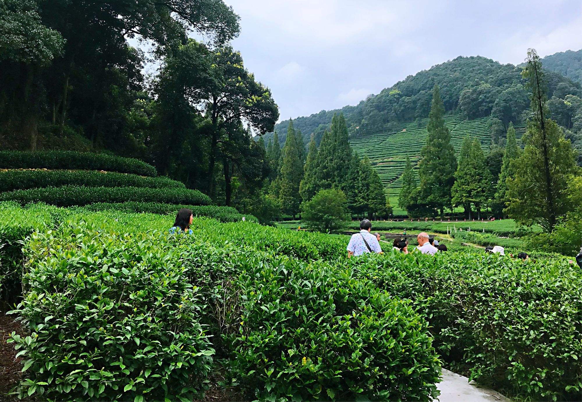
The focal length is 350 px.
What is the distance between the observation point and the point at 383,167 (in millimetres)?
79438

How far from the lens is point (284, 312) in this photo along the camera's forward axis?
8.61 ft

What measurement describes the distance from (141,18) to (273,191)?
40662mm

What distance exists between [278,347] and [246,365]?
0.86ft

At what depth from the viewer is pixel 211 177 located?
25688 millimetres

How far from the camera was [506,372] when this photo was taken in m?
3.42

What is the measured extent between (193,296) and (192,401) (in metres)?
0.73

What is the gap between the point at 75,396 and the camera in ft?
7.37

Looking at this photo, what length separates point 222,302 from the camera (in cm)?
314

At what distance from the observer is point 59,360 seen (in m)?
2.25

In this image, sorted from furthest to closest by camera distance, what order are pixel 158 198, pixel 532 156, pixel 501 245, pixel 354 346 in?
pixel 501 245
pixel 532 156
pixel 158 198
pixel 354 346

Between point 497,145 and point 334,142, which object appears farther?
point 497,145

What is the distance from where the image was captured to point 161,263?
2918 millimetres

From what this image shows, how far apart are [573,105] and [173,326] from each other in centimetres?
9706

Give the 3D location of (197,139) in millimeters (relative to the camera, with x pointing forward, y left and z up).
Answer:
(23781, 6306, 4116)

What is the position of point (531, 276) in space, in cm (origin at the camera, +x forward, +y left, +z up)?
(383, -260, -82)

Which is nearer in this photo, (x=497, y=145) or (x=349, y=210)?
(x=349, y=210)

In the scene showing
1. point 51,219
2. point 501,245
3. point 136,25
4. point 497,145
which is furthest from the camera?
point 497,145

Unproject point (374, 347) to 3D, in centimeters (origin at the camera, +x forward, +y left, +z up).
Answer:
(249, -59, -103)

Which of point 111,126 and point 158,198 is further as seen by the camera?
point 111,126

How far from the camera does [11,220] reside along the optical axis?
4875mm

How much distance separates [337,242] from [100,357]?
576 cm

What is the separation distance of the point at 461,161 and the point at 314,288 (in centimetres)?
4859
